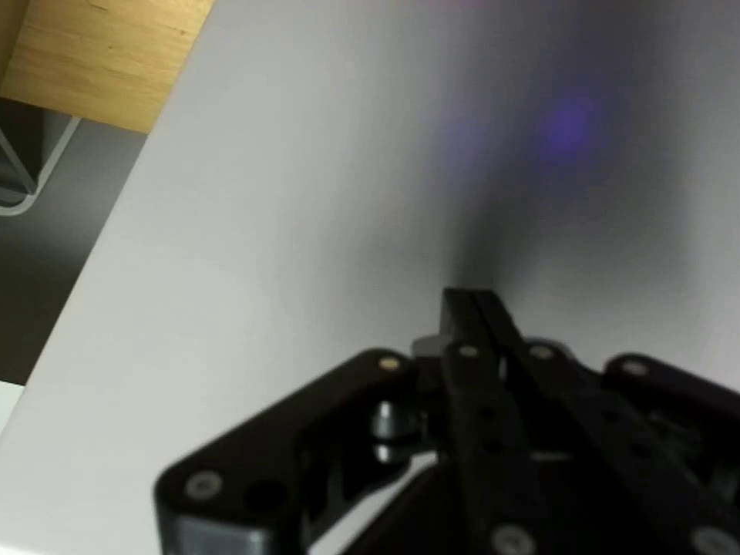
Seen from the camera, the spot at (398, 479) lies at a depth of 12.8 cm.
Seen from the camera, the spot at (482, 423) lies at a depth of 9.5 cm.
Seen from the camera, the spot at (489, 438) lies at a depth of 9.1 cm.
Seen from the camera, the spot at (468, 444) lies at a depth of 9.0 cm.
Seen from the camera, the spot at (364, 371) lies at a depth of 11.7 cm.
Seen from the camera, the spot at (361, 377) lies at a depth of 11.5 cm.
